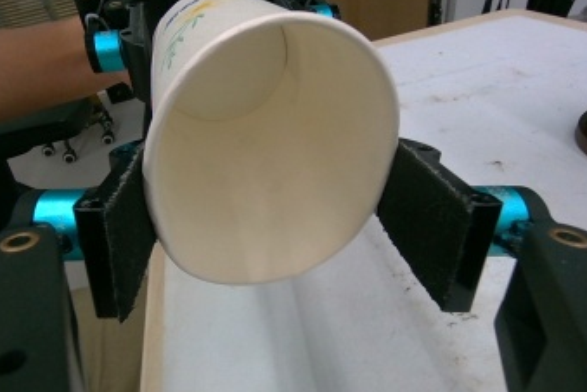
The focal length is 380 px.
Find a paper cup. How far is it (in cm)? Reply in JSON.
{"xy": [274, 129], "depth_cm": 13.3}
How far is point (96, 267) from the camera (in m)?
0.071
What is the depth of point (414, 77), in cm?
43.1
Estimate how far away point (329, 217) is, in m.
0.106
